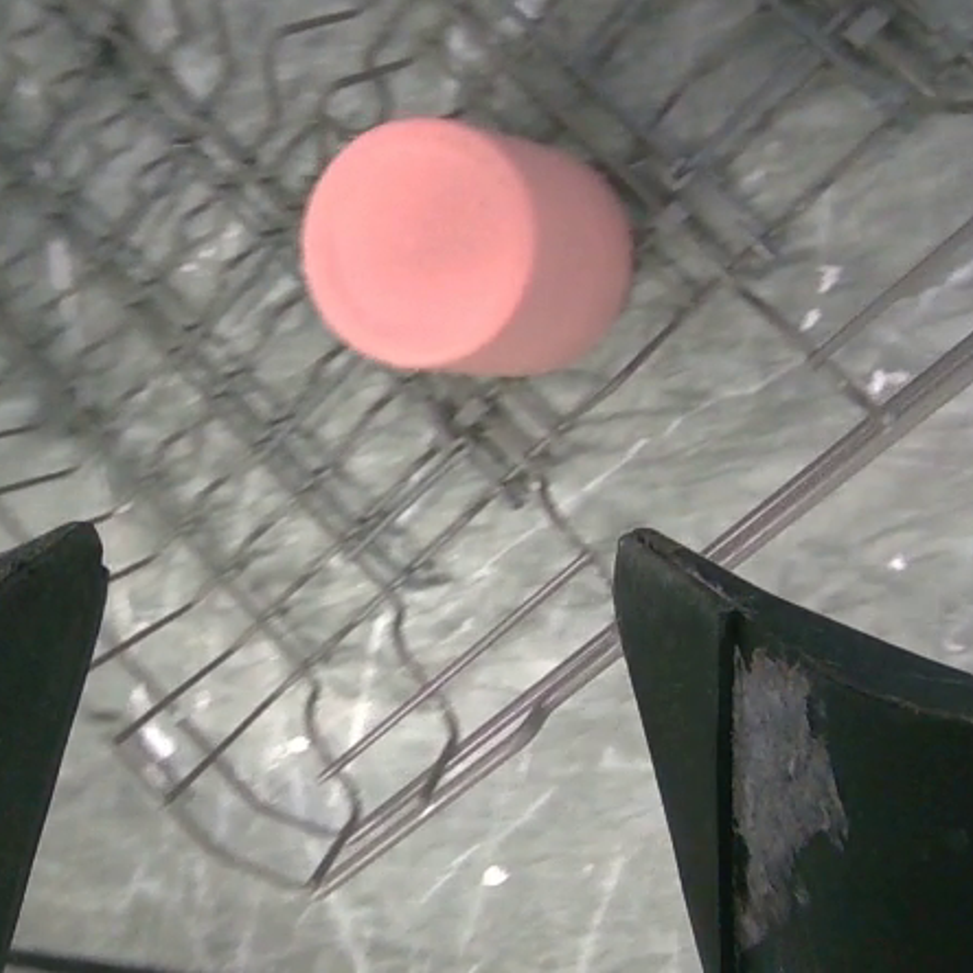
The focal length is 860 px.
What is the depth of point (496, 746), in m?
0.376
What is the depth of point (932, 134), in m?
0.288
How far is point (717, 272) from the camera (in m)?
0.316
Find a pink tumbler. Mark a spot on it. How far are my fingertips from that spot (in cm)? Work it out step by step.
Where the fingertips would meet: pixel (373, 538), depth ≈ 14.9 cm
Pink tumbler: pixel (465, 250), depth ≈ 20.6 cm
Forward = object depth − fingertip depth = 20.6 − 14.9 = 5.7 cm
Right of the fingertips ≈ 2.1 cm
Down from the fingertips ≈ -6.2 cm
Straight-line distance = √(forward² + right² + down²) = √(5.7² + 2.1² + (-6.2)²) = 8.7 cm
